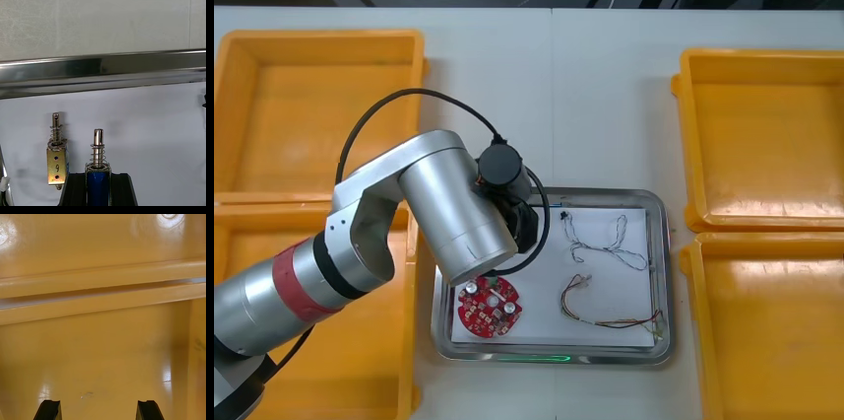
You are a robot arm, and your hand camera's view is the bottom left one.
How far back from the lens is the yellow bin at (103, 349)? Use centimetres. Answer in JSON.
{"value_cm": 24.2}
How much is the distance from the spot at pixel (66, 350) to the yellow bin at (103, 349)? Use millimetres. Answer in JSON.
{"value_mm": 52}
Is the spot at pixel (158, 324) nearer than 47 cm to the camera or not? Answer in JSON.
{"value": true}
